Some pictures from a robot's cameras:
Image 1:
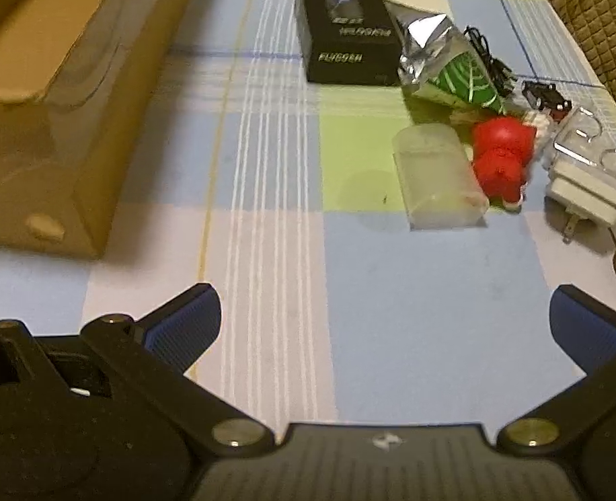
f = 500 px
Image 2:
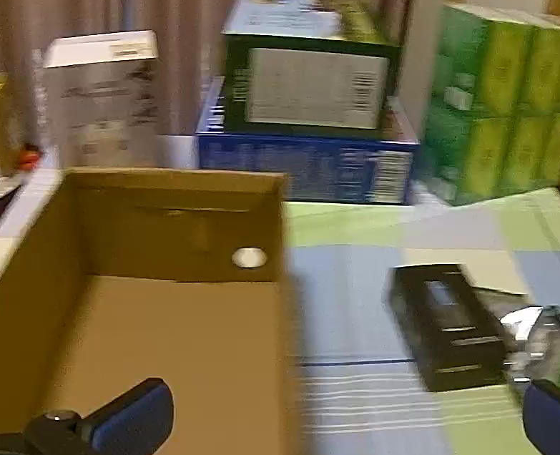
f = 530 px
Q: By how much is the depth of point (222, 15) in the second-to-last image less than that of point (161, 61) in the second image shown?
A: 114.2 centimeters
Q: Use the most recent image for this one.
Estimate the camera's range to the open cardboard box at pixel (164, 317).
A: 50.1 centimeters
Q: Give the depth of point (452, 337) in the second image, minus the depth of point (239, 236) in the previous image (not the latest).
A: 12.4 centimeters
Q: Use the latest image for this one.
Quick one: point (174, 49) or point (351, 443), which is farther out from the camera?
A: point (174, 49)
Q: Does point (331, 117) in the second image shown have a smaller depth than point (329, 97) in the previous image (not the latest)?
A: no
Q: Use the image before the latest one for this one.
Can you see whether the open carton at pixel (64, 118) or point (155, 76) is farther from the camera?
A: point (155, 76)
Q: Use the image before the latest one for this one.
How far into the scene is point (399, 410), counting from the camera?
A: 26.1 centimeters
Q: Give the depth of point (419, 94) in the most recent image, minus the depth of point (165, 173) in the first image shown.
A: 107.1 centimeters
